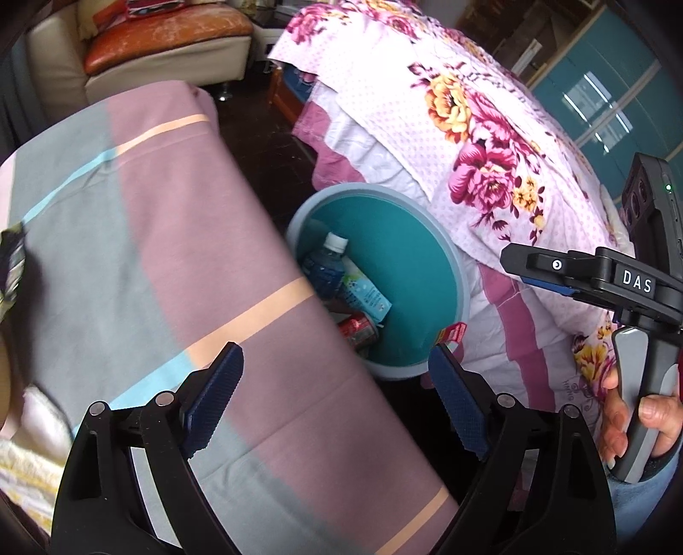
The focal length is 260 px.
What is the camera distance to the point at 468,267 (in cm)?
39.5

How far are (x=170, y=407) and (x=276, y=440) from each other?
0.095 m

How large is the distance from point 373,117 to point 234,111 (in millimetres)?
840

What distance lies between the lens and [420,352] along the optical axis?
31.1 cm

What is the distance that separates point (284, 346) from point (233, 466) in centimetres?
8.7

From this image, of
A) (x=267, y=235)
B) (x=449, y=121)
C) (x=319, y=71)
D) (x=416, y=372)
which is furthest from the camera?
(x=319, y=71)

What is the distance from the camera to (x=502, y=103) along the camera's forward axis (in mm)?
327

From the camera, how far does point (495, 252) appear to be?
1.060 ft

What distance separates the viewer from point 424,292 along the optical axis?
0.383 metres

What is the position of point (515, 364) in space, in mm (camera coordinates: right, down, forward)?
(331, 159, 379)

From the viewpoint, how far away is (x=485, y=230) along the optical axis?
12.88 inches

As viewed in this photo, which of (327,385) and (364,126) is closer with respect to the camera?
(327,385)

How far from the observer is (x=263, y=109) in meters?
0.948

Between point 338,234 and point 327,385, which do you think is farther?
point 338,234

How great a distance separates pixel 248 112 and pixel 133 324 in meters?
1.113

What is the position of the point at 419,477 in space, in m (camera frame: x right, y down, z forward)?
(0.066, 0.154, 0.152)

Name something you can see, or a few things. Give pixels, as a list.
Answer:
- dark wrapper (12, 265)

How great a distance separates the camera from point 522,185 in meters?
0.279
